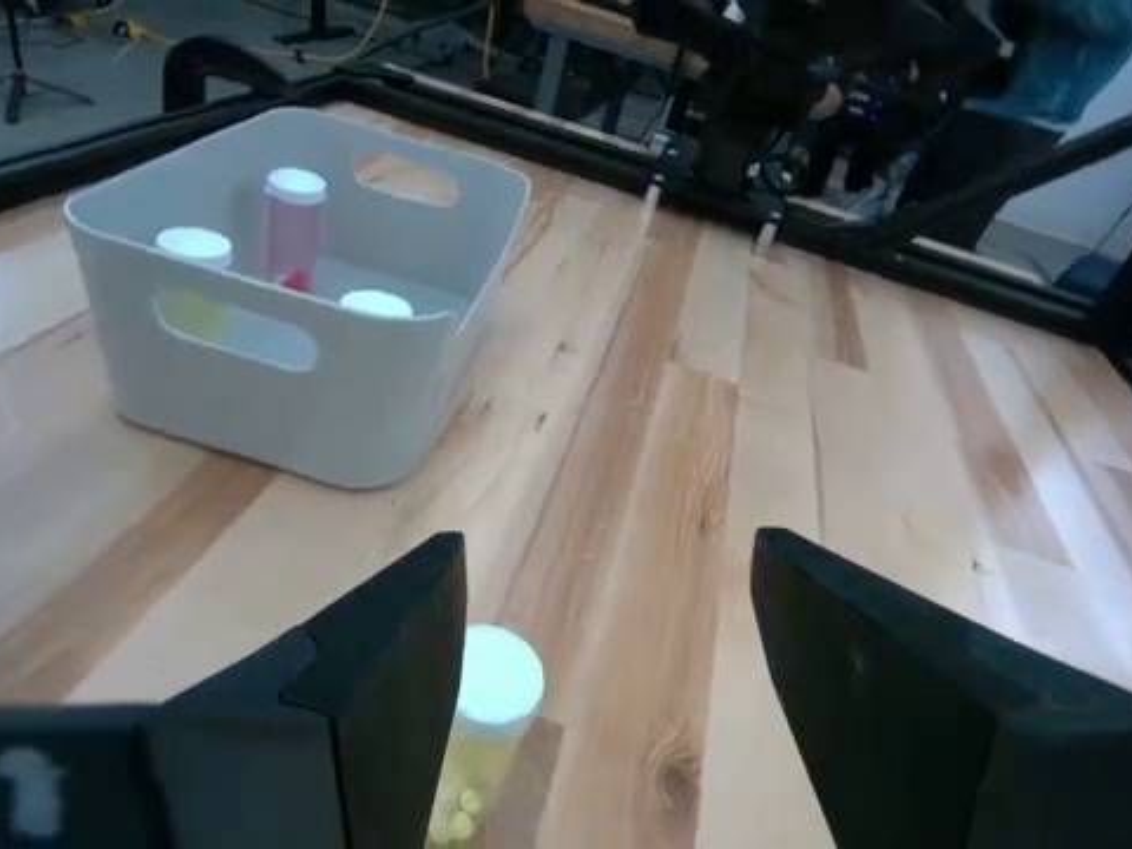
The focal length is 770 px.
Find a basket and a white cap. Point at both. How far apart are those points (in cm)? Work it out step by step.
Basket: at (310, 385), depth ≈ 26.9 cm
White cap: at (503, 682), depth ≈ 18.0 cm
Offset across the image ≈ 10.5 cm
Depth offset = 26.9 - 18.0 = 8.9 cm
Total distance = √(offset across the image² + depth offset²) = √(10.5² + 8.9²) = 13.8 cm
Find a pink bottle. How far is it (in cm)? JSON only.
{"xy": [293, 187], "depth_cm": 36.3}
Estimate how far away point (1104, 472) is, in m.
0.486
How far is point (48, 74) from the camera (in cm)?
308.3
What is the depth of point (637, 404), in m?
0.410
